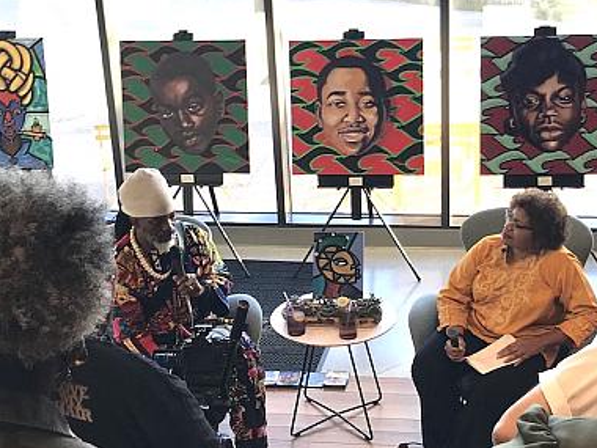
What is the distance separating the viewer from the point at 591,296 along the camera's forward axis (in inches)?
153

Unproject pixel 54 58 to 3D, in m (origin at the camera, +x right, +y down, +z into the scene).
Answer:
(-1.54, -1.04, 6.55)

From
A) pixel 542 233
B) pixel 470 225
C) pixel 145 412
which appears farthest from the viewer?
pixel 470 225

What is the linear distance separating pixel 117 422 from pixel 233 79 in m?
3.81

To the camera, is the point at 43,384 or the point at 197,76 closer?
the point at 43,384

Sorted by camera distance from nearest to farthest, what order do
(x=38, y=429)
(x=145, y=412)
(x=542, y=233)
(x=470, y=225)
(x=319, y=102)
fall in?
(x=38, y=429) < (x=145, y=412) < (x=542, y=233) < (x=470, y=225) < (x=319, y=102)

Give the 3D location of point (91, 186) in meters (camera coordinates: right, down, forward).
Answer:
(-0.35, -0.06, 1.75)

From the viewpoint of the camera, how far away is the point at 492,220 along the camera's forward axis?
460cm

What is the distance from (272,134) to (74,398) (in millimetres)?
4358

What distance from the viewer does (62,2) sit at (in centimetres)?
643

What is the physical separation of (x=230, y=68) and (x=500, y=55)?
4.97 ft

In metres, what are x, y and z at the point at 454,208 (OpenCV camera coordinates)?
(0.99, -0.10, 6.46)

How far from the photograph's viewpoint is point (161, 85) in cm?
593

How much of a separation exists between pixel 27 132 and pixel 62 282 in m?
4.86

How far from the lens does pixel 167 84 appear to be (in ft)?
19.5

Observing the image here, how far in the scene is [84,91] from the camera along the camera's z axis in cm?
660

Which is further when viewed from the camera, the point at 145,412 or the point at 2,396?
the point at 145,412

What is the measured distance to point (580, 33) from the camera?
18.4 feet

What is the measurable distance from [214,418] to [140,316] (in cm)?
48

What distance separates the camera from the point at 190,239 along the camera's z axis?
13.6 ft

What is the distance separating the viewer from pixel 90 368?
224 cm

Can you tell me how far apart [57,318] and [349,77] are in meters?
4.34

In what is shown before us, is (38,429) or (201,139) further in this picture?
(201,139)
